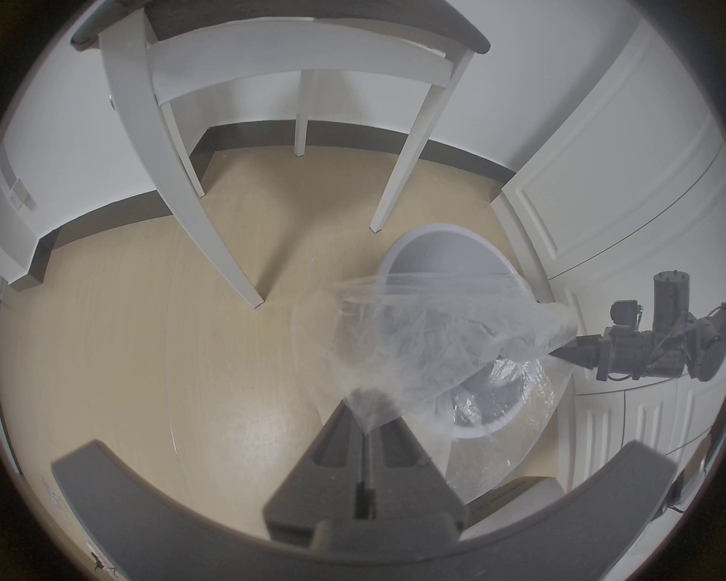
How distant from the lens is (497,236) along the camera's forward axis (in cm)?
63.6

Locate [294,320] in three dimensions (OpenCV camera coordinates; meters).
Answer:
(-0.134, 0.057, 0.370)

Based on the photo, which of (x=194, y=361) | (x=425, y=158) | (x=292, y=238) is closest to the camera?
(x=194, y=361)

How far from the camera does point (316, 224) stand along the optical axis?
45.7 centimetres

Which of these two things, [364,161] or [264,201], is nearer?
[264,201]

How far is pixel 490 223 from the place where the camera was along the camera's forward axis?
655mm

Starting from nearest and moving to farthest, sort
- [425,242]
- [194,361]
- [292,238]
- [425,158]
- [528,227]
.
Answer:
[425,242], [194,361], [292,238], [528,227], [425,158]

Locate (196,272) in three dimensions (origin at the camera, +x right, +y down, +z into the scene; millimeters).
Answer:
(-359, -39, 344)

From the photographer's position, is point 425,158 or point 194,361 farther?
point 425,158

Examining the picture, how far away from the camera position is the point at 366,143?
59.9cm

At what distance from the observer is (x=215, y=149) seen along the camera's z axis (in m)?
0.465

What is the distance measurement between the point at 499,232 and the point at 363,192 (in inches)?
21.78

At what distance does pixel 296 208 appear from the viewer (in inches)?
18.13

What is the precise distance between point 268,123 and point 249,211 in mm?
321

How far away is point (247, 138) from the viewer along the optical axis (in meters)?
0.473

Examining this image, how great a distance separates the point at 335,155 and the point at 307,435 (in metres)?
0.770

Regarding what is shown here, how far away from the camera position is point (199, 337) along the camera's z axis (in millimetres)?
305

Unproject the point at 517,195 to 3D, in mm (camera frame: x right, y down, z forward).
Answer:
(579, -357, 560)

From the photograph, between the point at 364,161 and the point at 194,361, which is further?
the point at 364,161

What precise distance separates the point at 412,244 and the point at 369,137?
2.045 feet

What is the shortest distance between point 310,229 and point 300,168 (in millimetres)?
243

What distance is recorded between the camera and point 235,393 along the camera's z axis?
0.959 feet

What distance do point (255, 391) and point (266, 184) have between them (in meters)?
0.513
